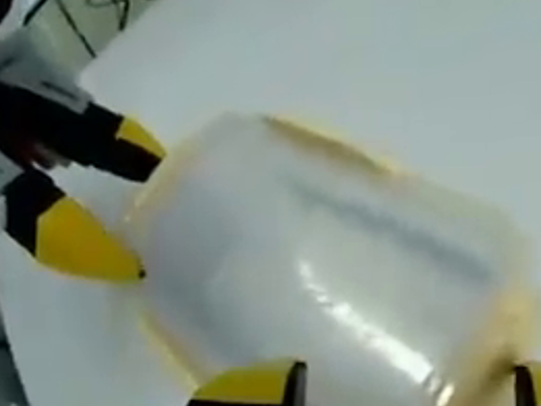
**Question:** Camera distance of point (438, 295) (inches)? No need to be exact.
**Answer:** ~7 inches

**Question:** How far away does point (189, 119) sit from the point where this was shot (inches)? No need to be exact.
**Answer:** ~15 inches

**Question:** What's the as-the-crow-flies distance from point (187, 317) to the container at (332, 282) (inches)? No need to be exact.
**Answer:** ~4 inches

**Question:** distance camera point (483, 23)
(in inches) No need to be exact.
**Answer:** ~11 inches

**Question:** For this image, determine the depth of the container at (332, 282). (in inches) No need to be exact.
**Answer:** ~8 inches

**Question:** Estimate depth: point (187, 317). (in inches) No need to be exact.
**Answer:** ~10 inches

**Question:** What depth does the camera see point (415, 353) at (inches)? No need to be exact.
**Answer:** ~6 inches

